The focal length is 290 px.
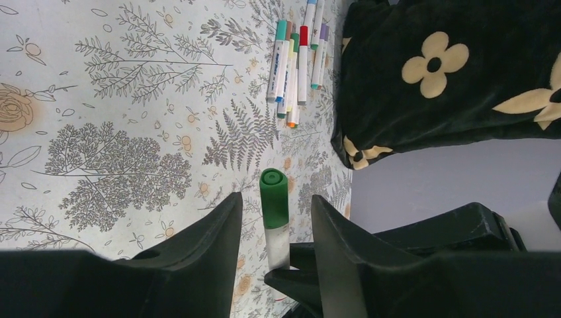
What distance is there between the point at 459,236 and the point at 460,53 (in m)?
0.455

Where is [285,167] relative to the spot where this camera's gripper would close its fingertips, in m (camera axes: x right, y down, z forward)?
(0.008, -0.010, 0.324)

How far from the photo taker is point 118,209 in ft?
0.802

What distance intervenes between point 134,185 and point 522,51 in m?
0.572

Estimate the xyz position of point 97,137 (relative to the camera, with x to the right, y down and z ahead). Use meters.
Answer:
(-0.147, -0.020, 0.225)

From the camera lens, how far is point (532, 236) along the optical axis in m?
0.145

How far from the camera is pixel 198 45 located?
0.300m

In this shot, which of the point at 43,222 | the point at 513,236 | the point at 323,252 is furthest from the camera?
the point at 43,222

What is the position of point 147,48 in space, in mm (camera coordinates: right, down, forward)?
(-120, -102, 253)

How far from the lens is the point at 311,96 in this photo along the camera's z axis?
526 mm

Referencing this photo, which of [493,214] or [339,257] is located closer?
[339,257]

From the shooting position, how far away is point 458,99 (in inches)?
19.65

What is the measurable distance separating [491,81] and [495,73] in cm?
1.2

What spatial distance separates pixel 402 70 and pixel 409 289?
557mm

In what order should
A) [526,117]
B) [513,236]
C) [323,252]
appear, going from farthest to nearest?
[526,117] > [513,236] > [323,252]

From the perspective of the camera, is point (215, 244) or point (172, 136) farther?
point (172, 136)

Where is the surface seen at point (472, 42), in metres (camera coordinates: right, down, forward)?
(0.319, -0.200, 0.470)

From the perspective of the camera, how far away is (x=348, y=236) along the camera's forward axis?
88mm

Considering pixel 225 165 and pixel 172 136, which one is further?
pixel 225 165

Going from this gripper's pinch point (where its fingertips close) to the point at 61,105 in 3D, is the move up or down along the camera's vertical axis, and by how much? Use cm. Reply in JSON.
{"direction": "up", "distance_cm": 6.0}

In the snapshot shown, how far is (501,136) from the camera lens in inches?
21.56

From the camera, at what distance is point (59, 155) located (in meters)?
0.205

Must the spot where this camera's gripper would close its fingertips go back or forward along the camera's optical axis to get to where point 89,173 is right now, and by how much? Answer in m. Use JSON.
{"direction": "forward", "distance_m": 0.073}

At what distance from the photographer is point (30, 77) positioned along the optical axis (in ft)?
0.613

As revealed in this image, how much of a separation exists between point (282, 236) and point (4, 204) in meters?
0.184

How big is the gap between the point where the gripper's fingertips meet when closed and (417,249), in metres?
0.081

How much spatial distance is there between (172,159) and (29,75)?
0.420ft
